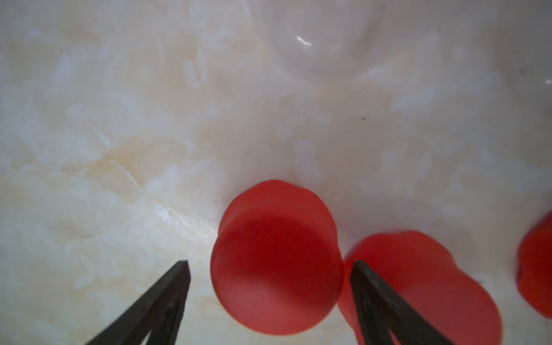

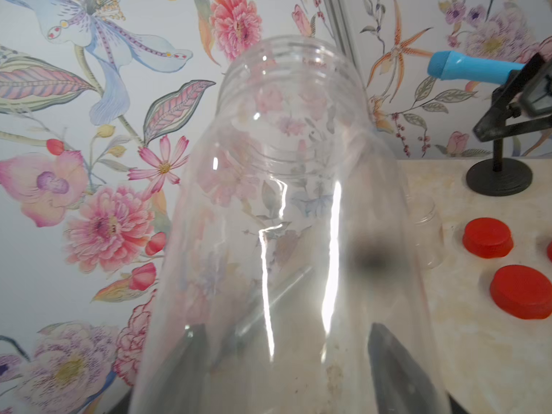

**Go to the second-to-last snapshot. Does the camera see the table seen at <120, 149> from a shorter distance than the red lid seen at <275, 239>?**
No

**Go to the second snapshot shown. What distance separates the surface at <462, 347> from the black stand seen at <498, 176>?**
About 36.6 centimeters

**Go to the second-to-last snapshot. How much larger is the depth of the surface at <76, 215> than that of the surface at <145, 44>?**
About 2.0 centimeters

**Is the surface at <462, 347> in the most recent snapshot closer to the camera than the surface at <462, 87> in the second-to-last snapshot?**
No

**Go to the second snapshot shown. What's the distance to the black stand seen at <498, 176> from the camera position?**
About 50.3 centimeters

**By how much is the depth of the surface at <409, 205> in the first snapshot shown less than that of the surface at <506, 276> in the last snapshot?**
24.9 centimeters

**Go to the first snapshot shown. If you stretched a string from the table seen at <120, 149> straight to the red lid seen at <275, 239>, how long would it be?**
About 10.7 centimeters

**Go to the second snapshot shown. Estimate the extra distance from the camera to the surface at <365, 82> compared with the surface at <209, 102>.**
About 26.8 centimeters

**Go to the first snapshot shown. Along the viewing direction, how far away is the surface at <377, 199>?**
About 11.2 centimeters

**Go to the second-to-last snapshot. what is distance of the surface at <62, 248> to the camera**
About 13.2 centimeters

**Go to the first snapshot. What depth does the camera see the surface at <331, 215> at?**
About 11.5 centimeters

